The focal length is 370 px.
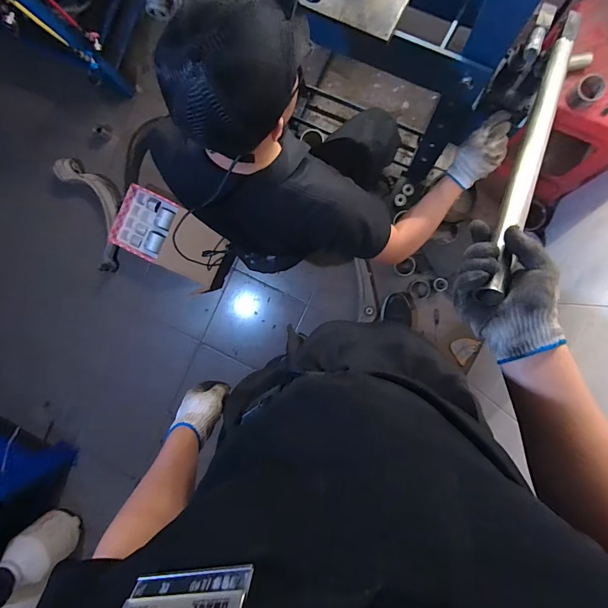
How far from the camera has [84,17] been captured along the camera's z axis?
1207mm

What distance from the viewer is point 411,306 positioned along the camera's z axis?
1268 mm

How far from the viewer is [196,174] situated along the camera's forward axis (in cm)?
66.7

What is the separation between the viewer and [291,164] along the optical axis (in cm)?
64.9

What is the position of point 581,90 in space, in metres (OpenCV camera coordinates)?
(0.613, -0.472, 0.812)

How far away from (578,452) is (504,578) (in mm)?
245

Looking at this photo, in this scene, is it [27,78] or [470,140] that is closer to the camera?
[470,140]

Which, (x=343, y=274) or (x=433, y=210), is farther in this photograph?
(x=343, y=274)

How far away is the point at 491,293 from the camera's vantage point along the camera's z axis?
41.1 centimetres

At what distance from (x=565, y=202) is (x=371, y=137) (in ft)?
2.080

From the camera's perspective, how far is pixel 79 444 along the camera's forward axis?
60.62 inches

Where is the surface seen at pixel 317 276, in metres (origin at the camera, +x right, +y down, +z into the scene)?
(0.048, -0.099, 1.337)

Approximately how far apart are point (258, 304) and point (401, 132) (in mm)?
778

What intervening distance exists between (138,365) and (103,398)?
24.4 centimetres

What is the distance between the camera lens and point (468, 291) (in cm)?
42.2

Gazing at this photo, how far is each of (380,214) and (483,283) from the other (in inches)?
15.35

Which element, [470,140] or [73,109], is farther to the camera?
[73,109]

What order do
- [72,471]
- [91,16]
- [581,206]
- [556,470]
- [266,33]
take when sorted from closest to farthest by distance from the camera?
[556,470] < [266,33] < [581,206] < [91,16] < [72,471]

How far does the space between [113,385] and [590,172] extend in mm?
1757

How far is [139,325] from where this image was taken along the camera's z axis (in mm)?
1448

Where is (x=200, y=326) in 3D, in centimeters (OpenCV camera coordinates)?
(-39.7, 8.7, 140.9)

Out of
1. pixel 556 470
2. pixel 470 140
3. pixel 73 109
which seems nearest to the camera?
pixel 556 470

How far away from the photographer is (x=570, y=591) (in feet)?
0.588
